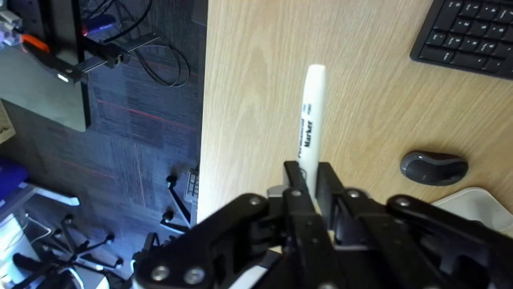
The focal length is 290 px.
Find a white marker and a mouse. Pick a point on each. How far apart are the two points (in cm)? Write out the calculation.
White marker: at (312, 106), depth ≈ 15.3 cm
Mouse: at (433, 169), depth ≈ 48.4 cm
Gap across the image ≈ 26.8 cm
Depth gap = 48.4 - 15.3 = 33.1 cm
Straight-line distance = √(gap across the image² + depth gap²) = √(26.8² + 33.1²) = 42.6 cm
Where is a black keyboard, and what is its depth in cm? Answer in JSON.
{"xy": [463, 42], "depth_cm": 37.7}
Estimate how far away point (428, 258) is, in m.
0.11
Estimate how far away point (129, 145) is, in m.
1.84
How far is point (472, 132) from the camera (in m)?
0.47
